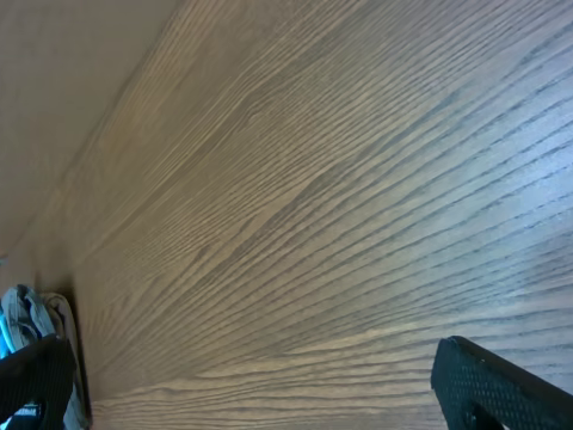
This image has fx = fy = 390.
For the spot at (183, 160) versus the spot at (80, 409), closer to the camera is the spot at (183, 160).
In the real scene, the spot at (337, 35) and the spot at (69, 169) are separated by 520 mm, point to point.
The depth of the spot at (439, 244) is 251 mm.
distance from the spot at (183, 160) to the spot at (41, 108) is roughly 223 mm
